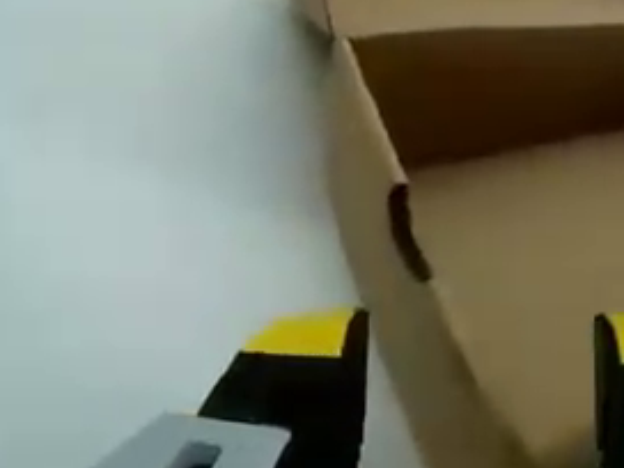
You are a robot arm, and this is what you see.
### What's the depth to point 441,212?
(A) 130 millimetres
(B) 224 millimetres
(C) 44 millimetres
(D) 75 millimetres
(B)

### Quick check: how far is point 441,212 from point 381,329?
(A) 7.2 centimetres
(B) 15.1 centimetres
(A)

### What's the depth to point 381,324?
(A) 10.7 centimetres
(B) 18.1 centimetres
(B)

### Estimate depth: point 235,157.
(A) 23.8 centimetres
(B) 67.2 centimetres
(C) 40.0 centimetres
(A)

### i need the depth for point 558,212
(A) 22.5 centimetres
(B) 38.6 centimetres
(A)

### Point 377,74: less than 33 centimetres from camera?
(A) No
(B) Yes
(B)

